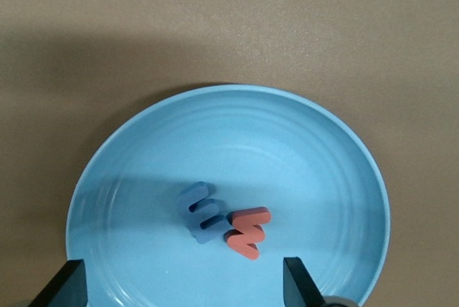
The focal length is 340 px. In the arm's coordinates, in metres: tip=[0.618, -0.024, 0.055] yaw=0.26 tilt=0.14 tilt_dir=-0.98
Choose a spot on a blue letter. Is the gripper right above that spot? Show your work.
Blue letter: at (203, 214)
Where the gripper would land: (185, 217)
Gap right in the picture ~ 0.011 m
Gap up in the picture ~ 0.002 m
Picture right, in the arm's axes = (cos(yaw), sin(yaw)) = (cos(0.26), sin(0.26)) = (0.966, 0.257)
Picture up, in the arm's axes = (-sin(yaw), cos(yaw)) = (-0.257, 0.966)
Move = gap right * picture right + gap up * picture up = 0.011 * (0.966, 0.257) + 0.002 * (-0.257, 0.966) = (0.010, 0.005) m
Target = tip + move = (0.618, -0.024) + (0.010, 0.005) = (0.628, -0.019) m
Length of the move = sqrt(0.010**2 + 0.005**2) = 0.011 m
Lined up (within 0.02 m)? 0.011 < 0.02, so yes
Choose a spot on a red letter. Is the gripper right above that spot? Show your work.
Red letter: at (247, 232)
Where the gripper would land: (185, 217)
Gap right in the picture ~ 0.039 m
Gap up in the picture ~ -0.012 m
Picture right, in the arm's axes = (cos(yaw), sin(yaw)) = (cos(0.26), sin(0.26)) = (0.966, 0.257)
Picture up, in the arm's axes = (-sin(yaw), cos(yaw)) = (-0.257, 0.966)
Move = gap right * picture right + gap up * picture up = 0.039 * (0.966, 0.257) + (-0.012) * (-0.257, 0.966) = (0.041, -0.002) m
Target = tip + move = (0.618, -0.024) + (0.041, -0.002) = (0.659, -0.026) m
Length of the move = sqrt(0.041**2 + (-0.002)**2) = 0.041 m
Lined up (within 0.02 m)? 0.041 >= 0.02, so no
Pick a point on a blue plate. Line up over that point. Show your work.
Blue plate: at (318, 156)
Where the gripper would land: (185, 217)
Gap right in the picture ~ 0.084 m
Gap up in the picture ~ 0.037 m
Picture right, in the arm's axes = (cos(yaw), sin(yaw)) = (cos(0.26), sin(0.26)) = (0.966, 0.257)
Picture up, in the arm's axes = (-sin(yaw), cos(yaw)) = (-0.257, 0.966)
Move = gap right * picture right + gap up * picture up = 0.084 * (0.966, 0.257) + 0.037 * (-0.257, 0.966) = (0.072, 0.057) m
Target = tip + move = (0.618, -0.024) + (0.072, 0.057) = (0.690, 0.033) m
Length of the move = sqrt(0.072**2 + 0.057**2) = 0.092 m
Lined up before the move (within 0.02 m)? 0.092 >= 0.02, so no
